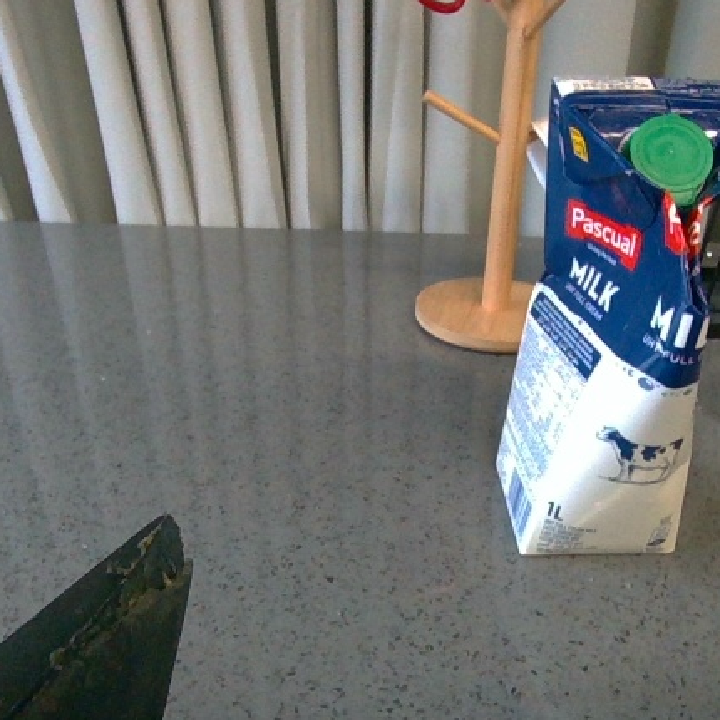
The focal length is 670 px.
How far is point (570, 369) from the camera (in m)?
0.283
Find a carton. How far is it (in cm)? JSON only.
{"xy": [595, 454], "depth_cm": 27.2}
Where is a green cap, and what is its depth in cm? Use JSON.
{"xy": [668, 149], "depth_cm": 23.7}
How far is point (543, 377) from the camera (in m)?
0.305
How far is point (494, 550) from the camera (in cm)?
31.7
